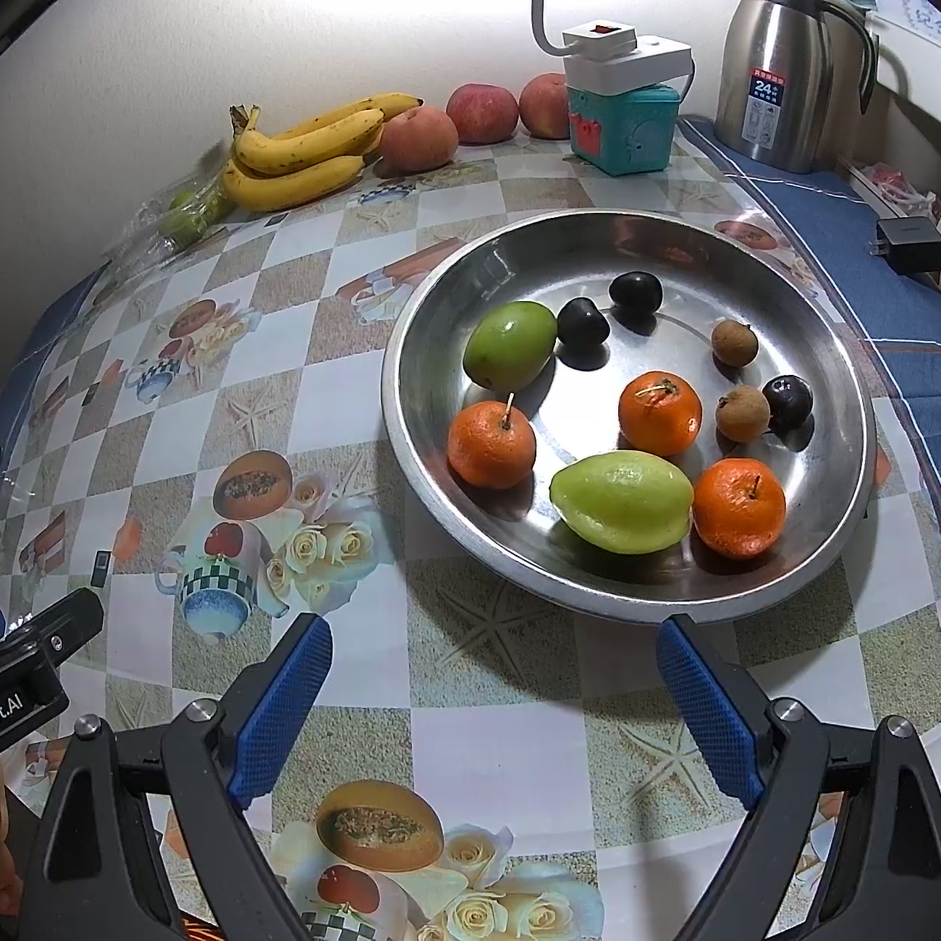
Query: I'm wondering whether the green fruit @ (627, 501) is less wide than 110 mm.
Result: yes
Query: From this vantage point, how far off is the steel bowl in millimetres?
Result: 236
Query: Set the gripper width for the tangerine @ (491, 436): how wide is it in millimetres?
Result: 35
